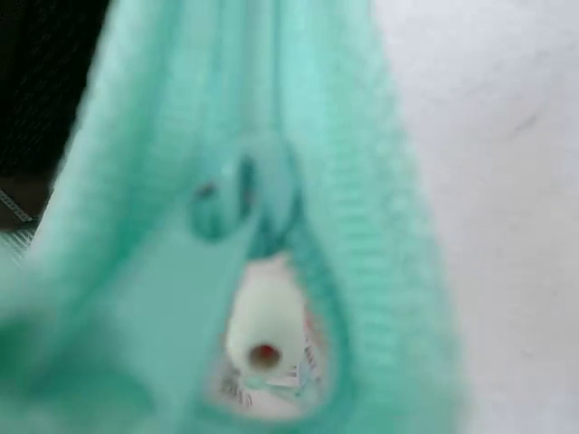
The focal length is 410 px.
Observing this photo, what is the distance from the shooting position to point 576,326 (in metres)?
0.213

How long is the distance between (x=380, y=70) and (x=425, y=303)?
4.67 inches

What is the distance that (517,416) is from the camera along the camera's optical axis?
222mm

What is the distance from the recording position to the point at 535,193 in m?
0.223

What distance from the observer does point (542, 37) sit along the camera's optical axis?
0.224 m

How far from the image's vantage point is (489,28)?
0.768 ft

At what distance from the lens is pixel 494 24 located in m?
0.233

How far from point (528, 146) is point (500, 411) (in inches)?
5.77

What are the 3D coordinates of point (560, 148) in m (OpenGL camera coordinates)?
(0.144, 0.036, -0.219)

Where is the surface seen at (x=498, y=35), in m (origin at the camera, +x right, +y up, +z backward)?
(0.118, 0.103, -0.232)

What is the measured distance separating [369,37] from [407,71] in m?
0.043

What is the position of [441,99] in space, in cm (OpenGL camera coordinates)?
(9.0, 6.9, -24.3)

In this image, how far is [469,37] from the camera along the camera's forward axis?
23.8 centimetres

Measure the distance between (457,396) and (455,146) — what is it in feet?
0.442

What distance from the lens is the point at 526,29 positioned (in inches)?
8.92

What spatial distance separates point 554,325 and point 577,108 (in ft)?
0.380

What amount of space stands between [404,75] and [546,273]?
0.139 meters

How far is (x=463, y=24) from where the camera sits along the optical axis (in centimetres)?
23.9
